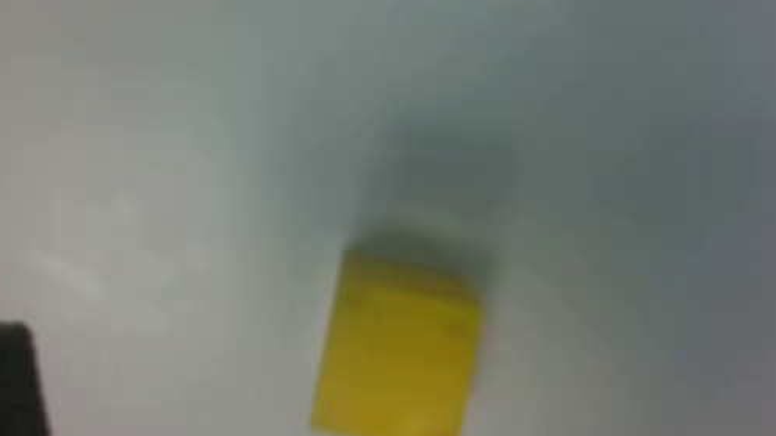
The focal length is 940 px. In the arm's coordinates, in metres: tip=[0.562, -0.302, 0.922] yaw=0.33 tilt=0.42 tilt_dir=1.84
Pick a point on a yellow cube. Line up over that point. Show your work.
Yellow cube: at (405, 324)
Going straight down, the gripper lands at: (384, 247)
Error right in the image ≈ 0.005 m
Error up in the image ≈ -0.016 m
Image right, in the arm's axes = (cos(yaw), sin(yaw)) = (cos(0.33), sin(0.33)) = (0.946, 0.324)
Image up, in the arm's axes = (-sin(yaw), cos(yaw)) = (-0.324, 0.946)
Move = error right · image right + error up · image up = 0.005 · (0.946, 0.324) + (-0.016) · (-0.324, 0.946) = (0.010, -0.014) m
Target = tip + move = (0.562, -0.302) + (0.010, -0.014) = (0.572, -0.316) m
Distance to move = √(0.010² + (-0.014)²) = 0.017 m
Lined up already (within 0.02 m)? 0.017 < 0.02, so yes
